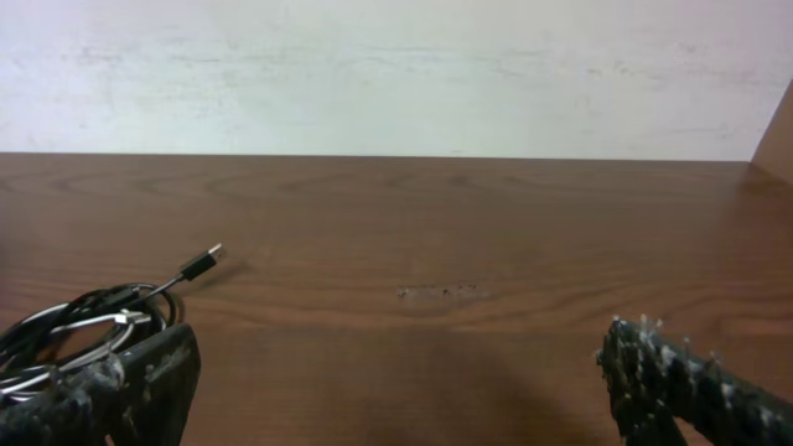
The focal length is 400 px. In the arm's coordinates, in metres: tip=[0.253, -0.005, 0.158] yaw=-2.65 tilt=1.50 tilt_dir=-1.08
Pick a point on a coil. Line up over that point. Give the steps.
Coil: pixel (74, 328)
Going straight down, the gripper lands: below the picture
Offset right in the picture ≈ -0.249 m
Offset up in the picture ≈ 0.162 m
Picture right, in the arm's axes = (cos(yaw), sin(yaw)) = (cos(-2.65), sin(-2.65)) = (-0.882, -0.472)
Picture up, in the arm's axes = (-sin(yaw), cos(yaw)) = (0.472, -0.882)
Move = offset right × picture right + offset up × picture up = -0.249 × (-0.882, -0.472) + 0.162 × (0.472, -0.882) = (0.296, -0.025) m
Goal = tip + move = (0.253, -0.005) + (0.296, -0.025) = (0.549, -0.030) m
Length of the move = √(0.296² + (-0.025)²) = 0.297 m
Lined up before moving (within 0.02 m)? 0.297 ≥ 0.02, so no
